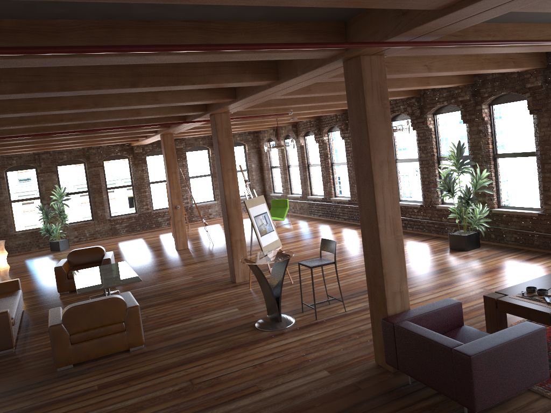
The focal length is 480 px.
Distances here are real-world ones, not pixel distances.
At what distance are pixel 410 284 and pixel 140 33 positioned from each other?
5596 millimetres

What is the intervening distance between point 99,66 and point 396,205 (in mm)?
3298

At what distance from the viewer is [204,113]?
28.1 feet

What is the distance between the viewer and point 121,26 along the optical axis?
3.54 metres

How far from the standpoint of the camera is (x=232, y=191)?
8589mm

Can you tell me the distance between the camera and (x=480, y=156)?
924 cm

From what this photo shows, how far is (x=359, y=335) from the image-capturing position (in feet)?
18.6

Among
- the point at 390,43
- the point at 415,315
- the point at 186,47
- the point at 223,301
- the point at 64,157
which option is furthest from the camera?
the point at 64,157

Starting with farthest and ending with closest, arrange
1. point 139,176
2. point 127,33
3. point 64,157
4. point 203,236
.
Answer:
point 139,176 > point 64,157 > point 203,236 > point 127,33

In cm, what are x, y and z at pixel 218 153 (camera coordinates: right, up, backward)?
(-103, 55, -854)

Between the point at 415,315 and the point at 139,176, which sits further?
the point at 139,176

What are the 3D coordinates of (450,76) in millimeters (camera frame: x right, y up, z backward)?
(3230, 1997, -8819)

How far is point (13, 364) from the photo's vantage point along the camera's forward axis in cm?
606

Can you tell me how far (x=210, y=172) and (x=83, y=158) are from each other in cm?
454

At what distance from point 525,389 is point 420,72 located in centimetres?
427

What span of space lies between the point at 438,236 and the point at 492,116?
2897mm

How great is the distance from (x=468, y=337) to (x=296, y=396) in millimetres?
1686

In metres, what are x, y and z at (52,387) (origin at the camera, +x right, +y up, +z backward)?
(-2.45, -2.24, -5.24)

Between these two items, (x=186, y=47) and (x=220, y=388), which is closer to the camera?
(x=186, y=47)

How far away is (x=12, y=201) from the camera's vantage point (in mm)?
15358

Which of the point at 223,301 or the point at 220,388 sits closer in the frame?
the point at 220,388

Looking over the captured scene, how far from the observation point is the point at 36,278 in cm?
1117

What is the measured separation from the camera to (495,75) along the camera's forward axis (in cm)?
864
